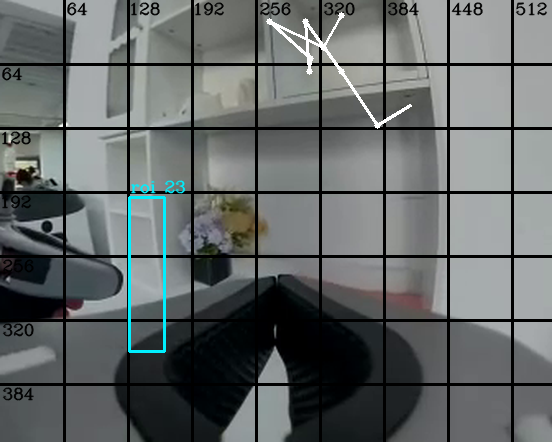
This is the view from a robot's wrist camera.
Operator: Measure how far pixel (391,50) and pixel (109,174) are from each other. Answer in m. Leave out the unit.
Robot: 1.111
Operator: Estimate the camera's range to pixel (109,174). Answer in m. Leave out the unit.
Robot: 0.875
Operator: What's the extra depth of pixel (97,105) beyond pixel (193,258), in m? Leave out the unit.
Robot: 0.323
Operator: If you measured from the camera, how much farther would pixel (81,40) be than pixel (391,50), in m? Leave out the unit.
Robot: 0.685
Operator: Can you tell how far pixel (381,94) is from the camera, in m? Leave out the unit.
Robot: 0.438
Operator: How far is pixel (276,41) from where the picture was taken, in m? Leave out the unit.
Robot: 0.481
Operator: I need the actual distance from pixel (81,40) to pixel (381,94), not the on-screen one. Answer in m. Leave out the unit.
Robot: 2.171
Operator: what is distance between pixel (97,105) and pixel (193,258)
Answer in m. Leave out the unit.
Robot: 1.196
